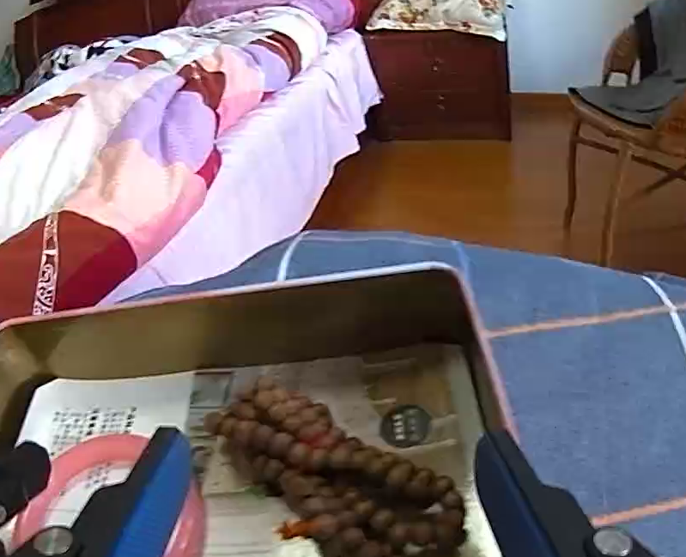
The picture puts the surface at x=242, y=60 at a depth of 110.6 cm.
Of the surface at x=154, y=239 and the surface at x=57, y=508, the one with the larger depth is the surface at x=154, y=239.
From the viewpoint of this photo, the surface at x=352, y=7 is 182.6 cm away.
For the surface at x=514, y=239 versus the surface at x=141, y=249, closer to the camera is the surface at x=141, y=249.
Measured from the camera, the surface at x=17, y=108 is 101.1 cm away.
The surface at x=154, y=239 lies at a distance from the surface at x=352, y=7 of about 155.9 cm.
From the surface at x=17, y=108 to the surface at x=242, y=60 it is 54.4 cm.
